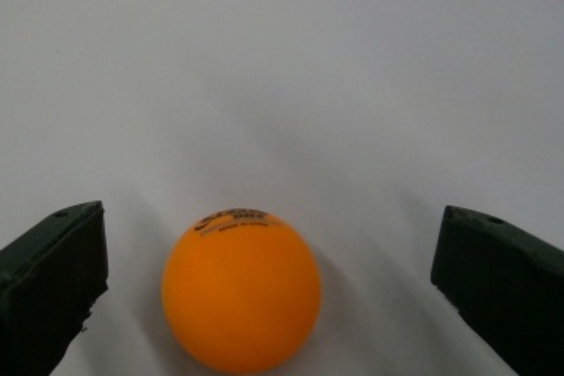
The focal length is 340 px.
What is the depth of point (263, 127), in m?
0.132
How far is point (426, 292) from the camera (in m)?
0.103
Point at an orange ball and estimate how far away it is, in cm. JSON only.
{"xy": [240, 285], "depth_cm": 7.5}
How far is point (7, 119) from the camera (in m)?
0.140
